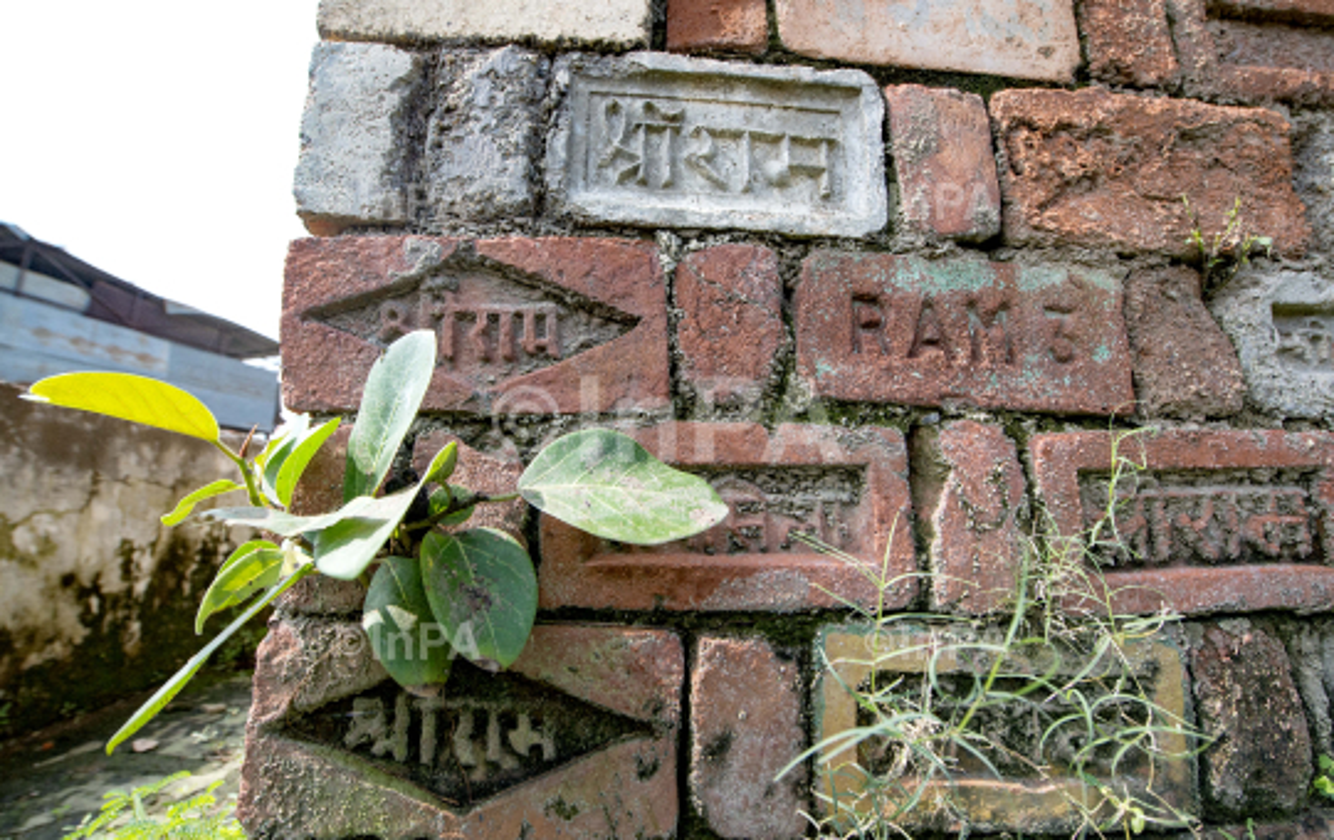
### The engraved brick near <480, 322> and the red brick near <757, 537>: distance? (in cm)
22.0 cm.

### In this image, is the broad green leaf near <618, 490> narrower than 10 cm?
Yes.

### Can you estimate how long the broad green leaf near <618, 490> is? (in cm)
10.6 cm.

